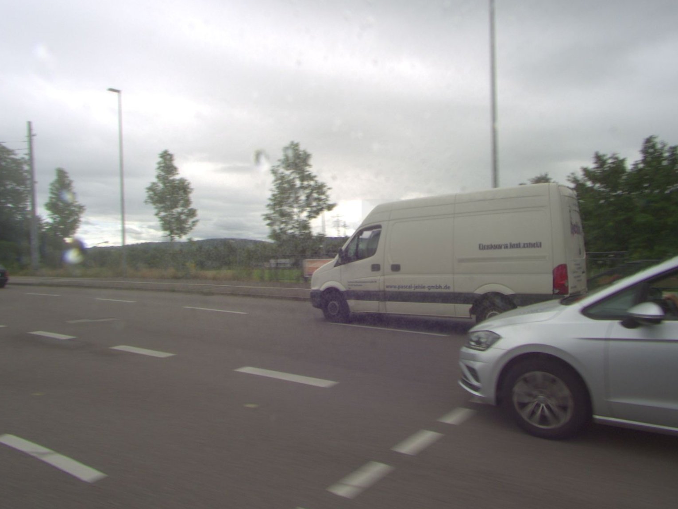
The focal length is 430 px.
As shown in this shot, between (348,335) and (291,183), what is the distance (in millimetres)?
15280

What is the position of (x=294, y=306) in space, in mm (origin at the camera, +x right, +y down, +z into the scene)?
(-1325, 1510, 12979)

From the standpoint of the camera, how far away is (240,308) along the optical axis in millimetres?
12637

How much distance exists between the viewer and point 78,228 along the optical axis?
3455 centimetres

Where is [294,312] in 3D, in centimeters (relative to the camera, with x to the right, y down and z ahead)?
(-120, 151, 1163)

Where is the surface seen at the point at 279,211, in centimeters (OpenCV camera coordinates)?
(-281, -193, 2067)

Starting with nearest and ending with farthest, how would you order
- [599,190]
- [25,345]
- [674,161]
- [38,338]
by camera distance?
[25,345] → [38,338] → [674,161] → [599,190]

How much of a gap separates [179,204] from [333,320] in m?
21.3

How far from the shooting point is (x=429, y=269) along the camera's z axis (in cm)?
838

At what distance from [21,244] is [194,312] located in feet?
125

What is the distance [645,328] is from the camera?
3.11 metres

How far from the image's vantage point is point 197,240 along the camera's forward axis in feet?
96.9

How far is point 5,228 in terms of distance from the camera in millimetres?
43641

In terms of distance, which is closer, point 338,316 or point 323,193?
point 338,316

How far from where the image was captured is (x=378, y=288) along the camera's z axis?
360 inches

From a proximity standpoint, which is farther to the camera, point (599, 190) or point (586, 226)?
point (599, 190)

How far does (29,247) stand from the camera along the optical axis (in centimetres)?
4086

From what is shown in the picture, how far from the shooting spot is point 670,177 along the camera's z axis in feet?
104

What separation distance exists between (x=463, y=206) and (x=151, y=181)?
24.6 meters

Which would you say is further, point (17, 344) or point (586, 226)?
point (17, 344)

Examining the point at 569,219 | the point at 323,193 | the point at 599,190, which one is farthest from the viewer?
the point at 599,190

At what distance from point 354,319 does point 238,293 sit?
8631 mm

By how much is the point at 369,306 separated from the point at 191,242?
2289cm
